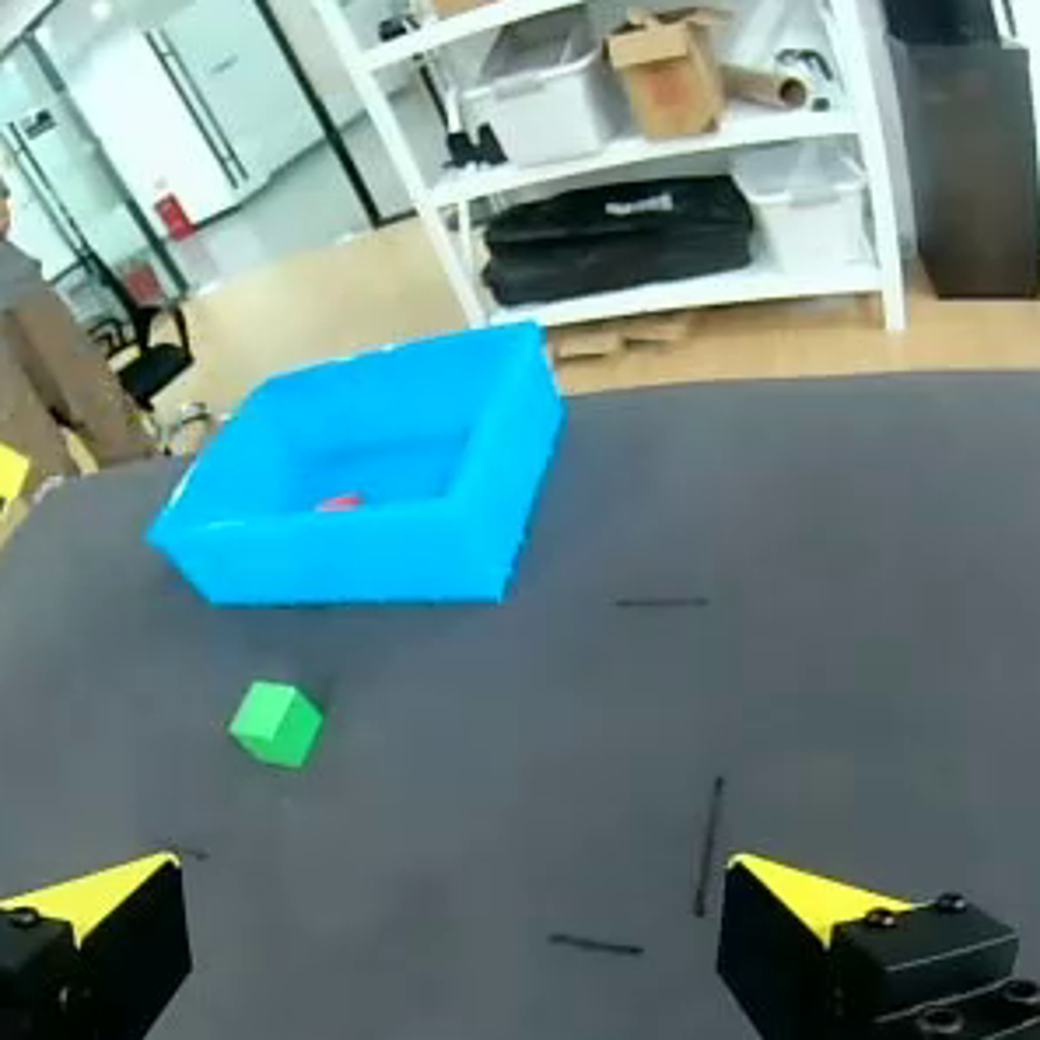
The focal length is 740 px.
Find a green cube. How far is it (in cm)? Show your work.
Pixel: (274, 723)
Edge pixels: (238, 704), (317, 743)
Size in pixels = √((317 − 238)² + (743 − 704)²) = 88 px
Real size ≈ 4.5 cm
Depth = focal length × real size ÷ size in pixels = 740 × 4.5 ÷ 88 = 37.8 cm
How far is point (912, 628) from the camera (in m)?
0.281
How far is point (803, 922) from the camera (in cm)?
8.1
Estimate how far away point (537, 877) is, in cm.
27.9
